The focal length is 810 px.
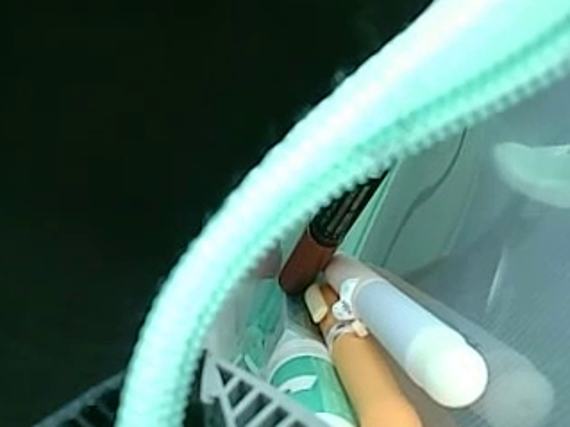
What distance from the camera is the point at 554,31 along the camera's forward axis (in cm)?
9.9

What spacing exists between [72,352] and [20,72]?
0.077 m

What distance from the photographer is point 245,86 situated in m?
0.218

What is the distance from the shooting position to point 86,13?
0.215 metres

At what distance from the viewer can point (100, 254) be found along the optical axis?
0.218 m

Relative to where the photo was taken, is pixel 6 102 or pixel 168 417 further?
pixel 6 102

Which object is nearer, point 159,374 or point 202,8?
point 159,374

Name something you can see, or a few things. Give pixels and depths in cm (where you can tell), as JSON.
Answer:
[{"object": "orange pen", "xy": [376, 399]}, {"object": "white round-ended marker", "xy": [420, 336]}, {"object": "brown-capped pen", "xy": [317, 254], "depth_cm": 23.9}]

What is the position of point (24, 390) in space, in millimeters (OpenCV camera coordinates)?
(-72, 49, 219)

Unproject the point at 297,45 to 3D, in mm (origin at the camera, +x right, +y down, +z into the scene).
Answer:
(3, -44, 218)

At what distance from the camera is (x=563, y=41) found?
0.100 m

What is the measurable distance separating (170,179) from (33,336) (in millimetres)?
57

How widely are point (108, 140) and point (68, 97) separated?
15mm

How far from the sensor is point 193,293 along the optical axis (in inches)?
4.23

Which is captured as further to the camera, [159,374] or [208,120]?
[208,120]

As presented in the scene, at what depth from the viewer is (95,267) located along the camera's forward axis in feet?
0.716

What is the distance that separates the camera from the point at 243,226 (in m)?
0.105

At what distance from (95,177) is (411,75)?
0.135 metres
